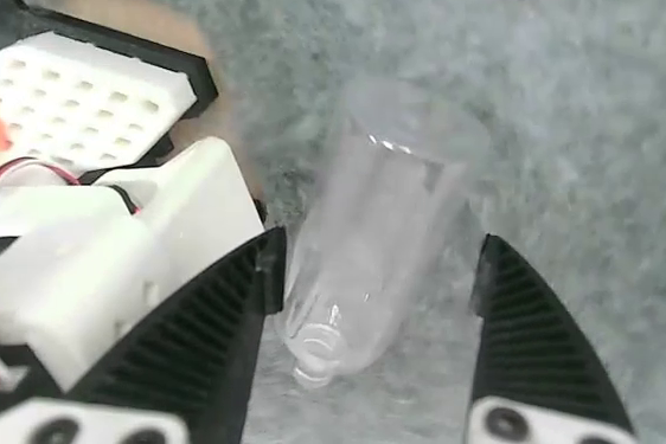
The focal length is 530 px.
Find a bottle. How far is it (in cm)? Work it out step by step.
Pixel: (392, 173)
Endpoints: (305, 217), (435, 259)
Size in pixels = √((435 − 305)² + (259 − 217)²) = 137 px
Actual size ≈ 4.8 cm
Depth = focal length × actual size ÷ size in pixels = 530 × 4.8 ÷ 137 = 18.6 cm
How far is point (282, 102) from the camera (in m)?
0.172
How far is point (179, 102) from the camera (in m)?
0.162
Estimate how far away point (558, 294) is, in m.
0.188
